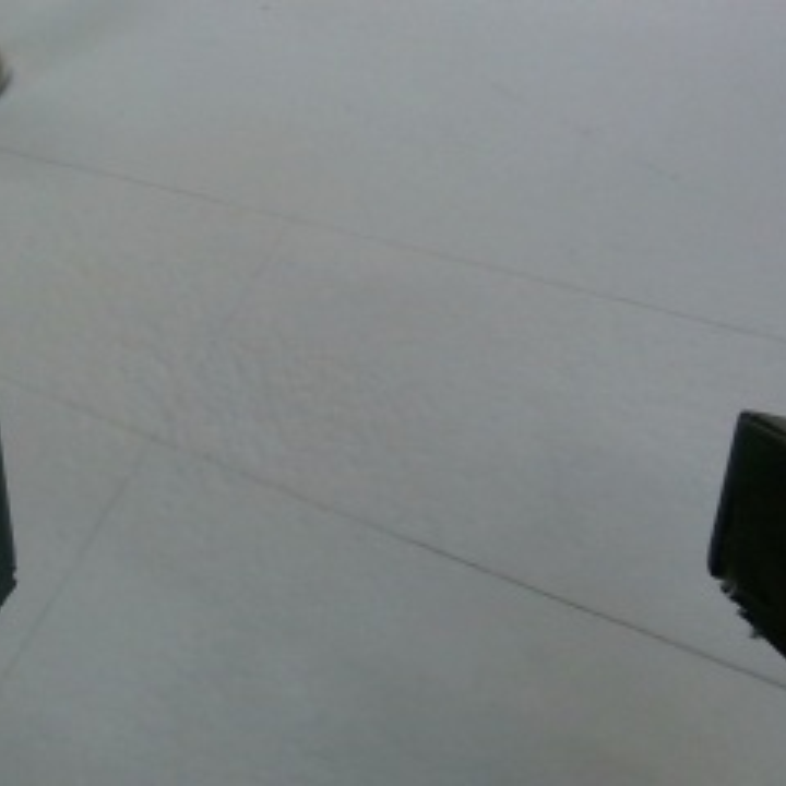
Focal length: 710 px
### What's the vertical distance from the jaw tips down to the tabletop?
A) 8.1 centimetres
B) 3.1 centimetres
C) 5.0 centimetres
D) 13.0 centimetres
A

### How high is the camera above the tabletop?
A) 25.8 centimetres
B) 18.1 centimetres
B

